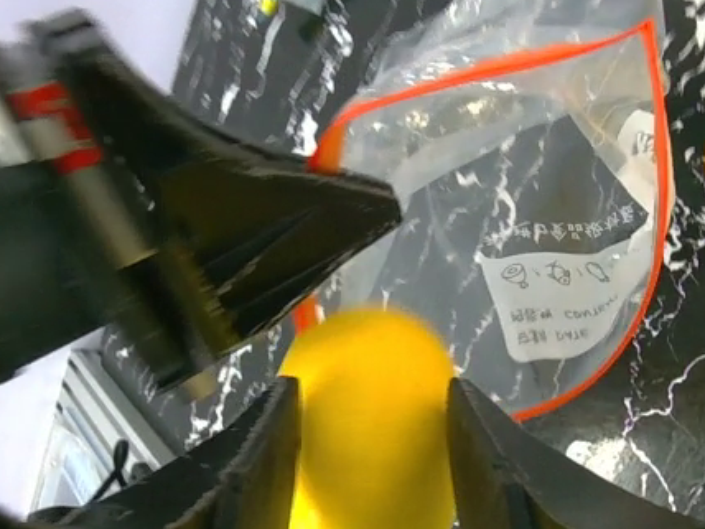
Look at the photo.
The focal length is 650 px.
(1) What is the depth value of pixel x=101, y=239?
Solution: About 16.3 cm
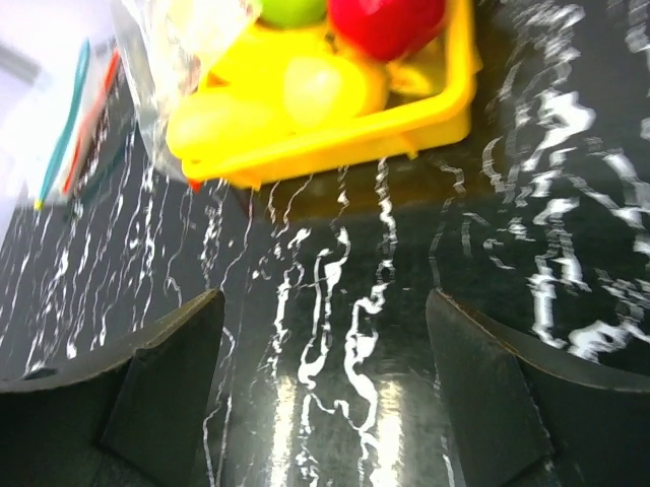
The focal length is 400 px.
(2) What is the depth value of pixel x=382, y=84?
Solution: About 27.8 cm
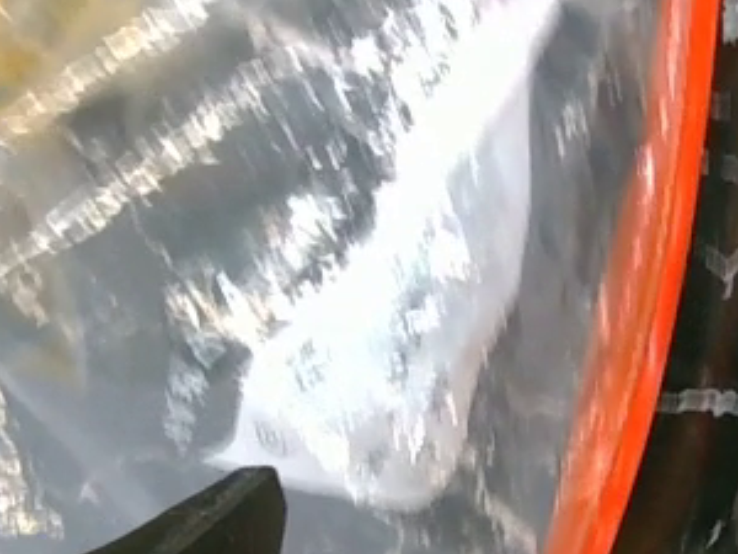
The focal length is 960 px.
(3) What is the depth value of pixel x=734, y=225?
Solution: About 21.8 cm
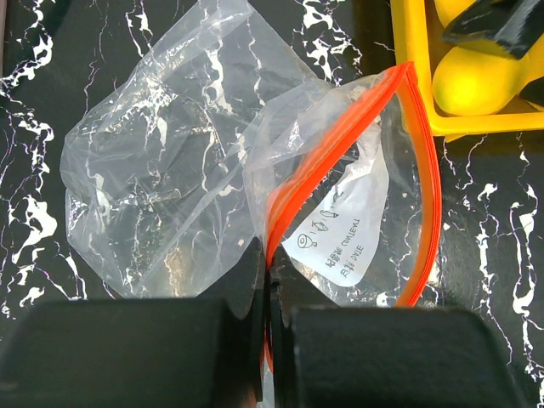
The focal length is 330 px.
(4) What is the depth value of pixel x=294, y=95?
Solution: About 29.8 cm
